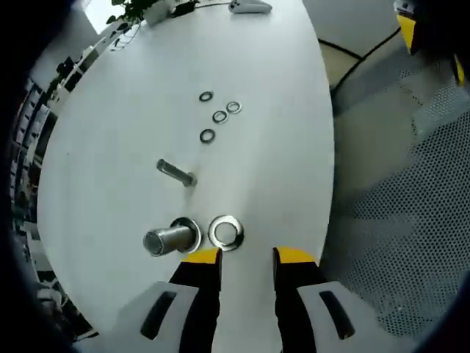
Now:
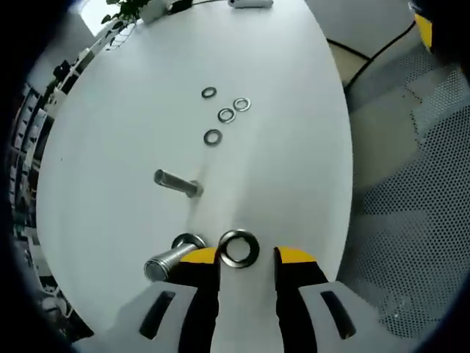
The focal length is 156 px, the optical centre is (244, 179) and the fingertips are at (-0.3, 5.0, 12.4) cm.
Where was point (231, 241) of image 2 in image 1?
[221, 225]
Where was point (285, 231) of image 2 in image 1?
[278, 228]
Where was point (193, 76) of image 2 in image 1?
[192, 80]
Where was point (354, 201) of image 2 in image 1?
[340, 202]
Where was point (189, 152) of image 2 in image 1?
[186, 148]
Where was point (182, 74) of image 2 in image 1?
[182, 78]
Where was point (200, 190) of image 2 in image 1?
[194, 181]
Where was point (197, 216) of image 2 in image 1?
[192, 203]
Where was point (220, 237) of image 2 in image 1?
[211, 220]
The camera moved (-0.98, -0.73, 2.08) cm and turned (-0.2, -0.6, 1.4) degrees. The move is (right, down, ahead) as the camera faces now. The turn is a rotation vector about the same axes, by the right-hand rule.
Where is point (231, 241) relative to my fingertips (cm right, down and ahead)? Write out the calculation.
In image 1: (221, 225)
Lens distortion: too large to triangulate
Depth: about 13.4 cm
Right of the camera: about -1.1 cm
Down from the camera: about 5.7 cm
Offset = (right, down, depth) - fingertips = (-1.1, 5.7, 13.4) - (-0.3, 5.0, 12.4) = (-0.8, 0.7, 1.0) cm
Between the fingers? maybe
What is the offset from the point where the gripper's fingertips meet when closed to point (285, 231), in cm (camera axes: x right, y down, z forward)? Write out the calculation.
In image 1: (278, 228)
Lens distortion: too large to triangulate
Depth: about 13.3 cm
Right of the camera: about 3.7 cm
Down from the camera: about 4.7 cm
Offset = (right, down, depth) - fingertips = (3.7, 4.7, 13.3) - (-0.3, 5.0, 12.4) = (4.0, -0.3, 0.9) cm
Between the fingers? maybe
